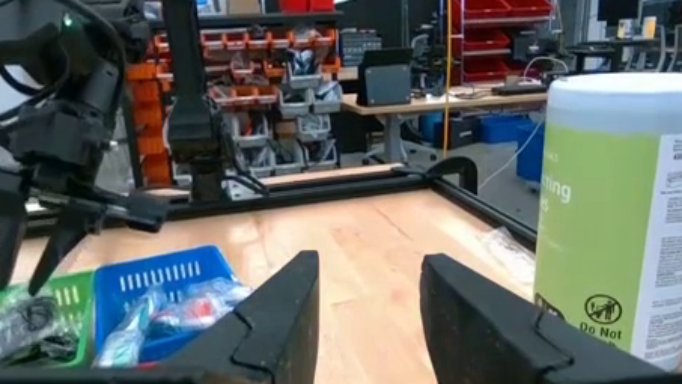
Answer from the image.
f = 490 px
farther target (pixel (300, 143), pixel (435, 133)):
pixel (435, 133)
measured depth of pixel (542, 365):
2.4 inches
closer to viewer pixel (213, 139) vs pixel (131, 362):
pixel (131, 362)
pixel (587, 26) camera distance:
188.4 inches
